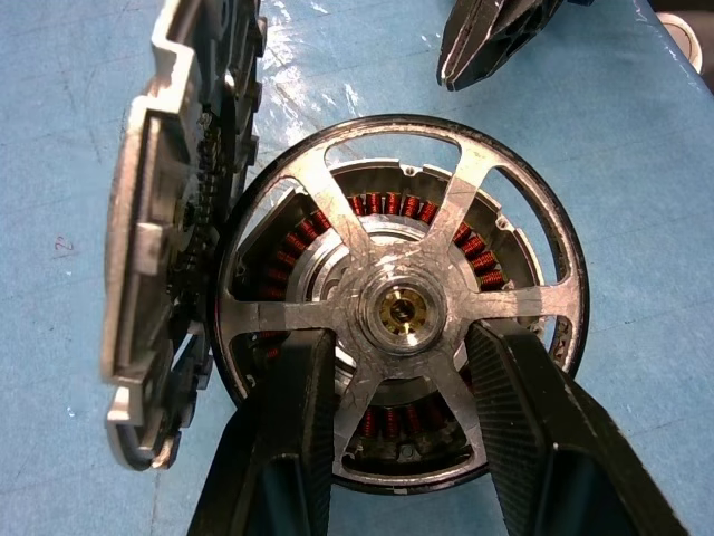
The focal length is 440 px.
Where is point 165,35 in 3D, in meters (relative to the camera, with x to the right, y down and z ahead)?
(-0.026, -0.032, 0.058)

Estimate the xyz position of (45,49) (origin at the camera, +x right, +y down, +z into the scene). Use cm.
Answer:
(-13.9, -9.9, 19.2)

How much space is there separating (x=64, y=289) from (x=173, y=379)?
0.117m

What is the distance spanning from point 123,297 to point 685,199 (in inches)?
7.71

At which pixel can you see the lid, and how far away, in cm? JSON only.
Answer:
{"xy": [167, 223], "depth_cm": 6.0}

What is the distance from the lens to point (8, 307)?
159 mm

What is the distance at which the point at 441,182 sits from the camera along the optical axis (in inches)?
4.24

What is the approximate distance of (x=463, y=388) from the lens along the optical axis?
90 mm

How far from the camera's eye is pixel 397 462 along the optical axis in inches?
3.76

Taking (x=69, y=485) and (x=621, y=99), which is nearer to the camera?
(x=69, y=485)

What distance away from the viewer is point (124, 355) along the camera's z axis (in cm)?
6.2

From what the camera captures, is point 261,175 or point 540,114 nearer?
point 261,175

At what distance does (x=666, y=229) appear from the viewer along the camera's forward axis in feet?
0.539

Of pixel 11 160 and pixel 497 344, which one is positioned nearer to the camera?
pixel 497 344

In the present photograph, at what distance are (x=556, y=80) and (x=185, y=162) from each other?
175mm

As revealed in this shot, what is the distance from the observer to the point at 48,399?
0.492 feet

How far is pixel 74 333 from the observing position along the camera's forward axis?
15.6 centimetres

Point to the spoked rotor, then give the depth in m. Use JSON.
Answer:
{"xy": [401, 303], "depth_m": 0.087}

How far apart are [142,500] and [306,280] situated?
0.099m
